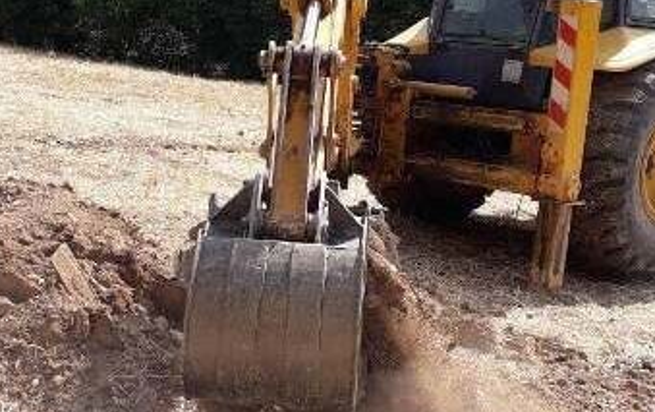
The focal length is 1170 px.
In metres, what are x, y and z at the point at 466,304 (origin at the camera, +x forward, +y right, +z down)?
(6.19, 0.73, 0.52)

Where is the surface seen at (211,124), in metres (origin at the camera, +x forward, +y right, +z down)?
(12.06, -1.19, -0.83)

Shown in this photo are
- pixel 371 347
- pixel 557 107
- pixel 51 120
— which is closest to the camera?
pixel 371 347

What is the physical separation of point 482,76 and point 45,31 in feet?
55.3

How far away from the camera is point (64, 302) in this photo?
14.9 feet

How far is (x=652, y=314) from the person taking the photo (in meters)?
6.58

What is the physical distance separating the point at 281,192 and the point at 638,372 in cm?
237

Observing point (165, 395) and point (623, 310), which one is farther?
point (623, 310)

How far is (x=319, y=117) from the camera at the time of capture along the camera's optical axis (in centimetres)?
397

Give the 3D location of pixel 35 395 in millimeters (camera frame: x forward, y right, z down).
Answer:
(4304, -1082, 702)

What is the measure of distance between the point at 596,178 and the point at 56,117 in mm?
5966

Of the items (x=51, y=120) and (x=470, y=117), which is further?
(x=51, y=120)

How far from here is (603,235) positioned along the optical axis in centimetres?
680

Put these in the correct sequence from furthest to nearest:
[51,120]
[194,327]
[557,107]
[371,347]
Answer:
[51,120] → [557,107] → [371,347] → [194,327]

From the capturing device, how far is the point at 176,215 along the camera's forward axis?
24.5 ft

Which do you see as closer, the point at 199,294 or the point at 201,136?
the point at 199,294

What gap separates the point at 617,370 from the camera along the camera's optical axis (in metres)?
5.38

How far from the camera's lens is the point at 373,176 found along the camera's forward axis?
298 inches

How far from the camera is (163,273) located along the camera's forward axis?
16.1 ft

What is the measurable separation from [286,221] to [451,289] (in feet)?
9.59

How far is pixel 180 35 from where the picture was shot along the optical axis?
20.6m

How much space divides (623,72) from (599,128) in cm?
34

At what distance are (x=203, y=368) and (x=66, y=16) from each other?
1973 centimetres
